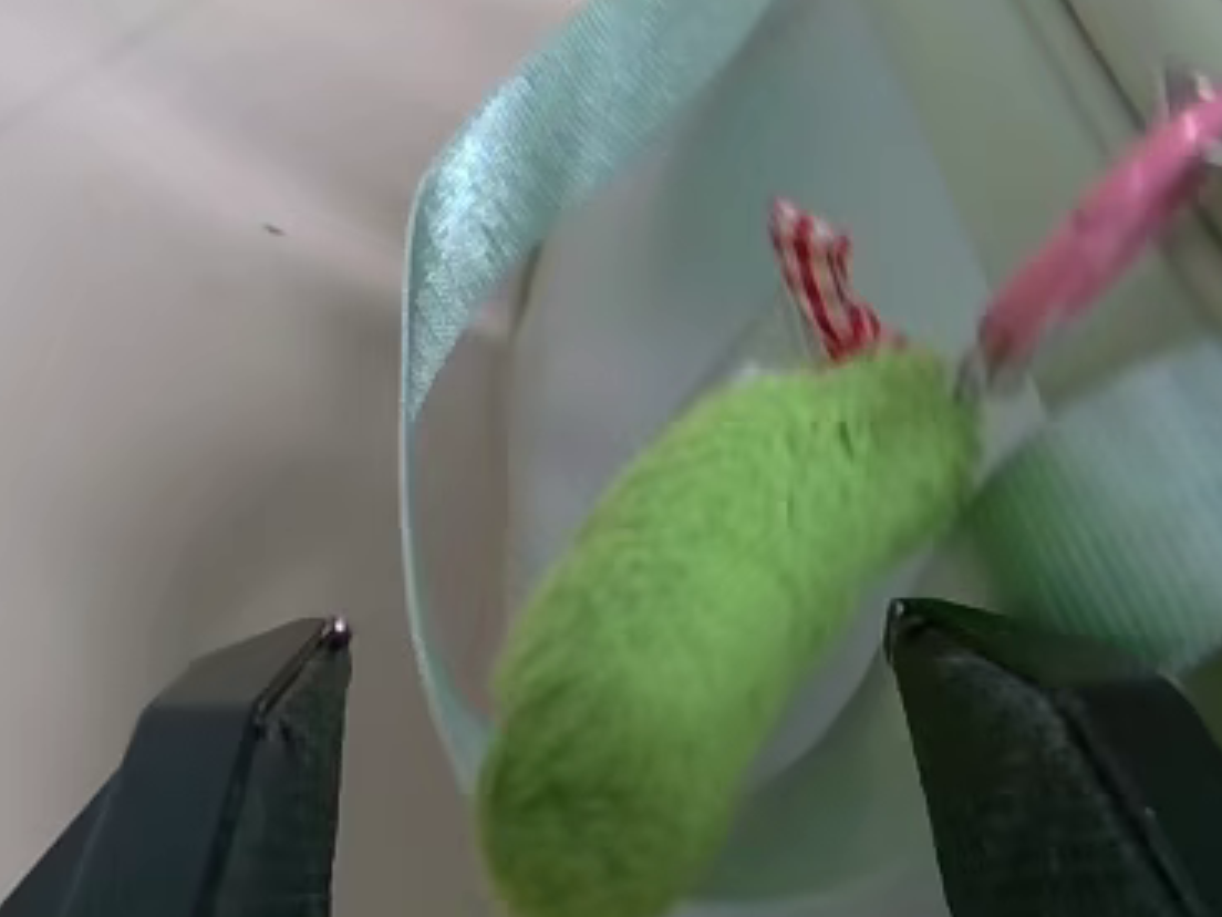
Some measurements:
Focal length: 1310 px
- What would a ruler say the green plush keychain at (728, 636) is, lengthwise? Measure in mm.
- ~48 mm
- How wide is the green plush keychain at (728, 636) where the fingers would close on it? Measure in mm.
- ~19 mm
